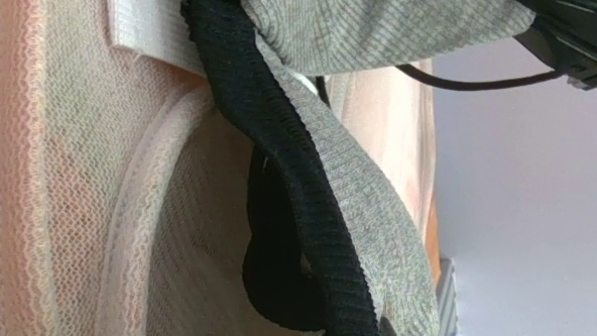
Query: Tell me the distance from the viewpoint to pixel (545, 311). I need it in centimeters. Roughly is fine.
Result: 59 centimeters
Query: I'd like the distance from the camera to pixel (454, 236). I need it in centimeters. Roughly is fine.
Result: 59 centimeters
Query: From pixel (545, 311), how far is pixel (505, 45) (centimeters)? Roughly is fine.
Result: 25 centimeters
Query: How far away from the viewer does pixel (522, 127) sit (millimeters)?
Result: 531 millimeters
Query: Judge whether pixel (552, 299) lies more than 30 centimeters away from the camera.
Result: yes
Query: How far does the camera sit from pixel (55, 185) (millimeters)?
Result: 103 millimeters
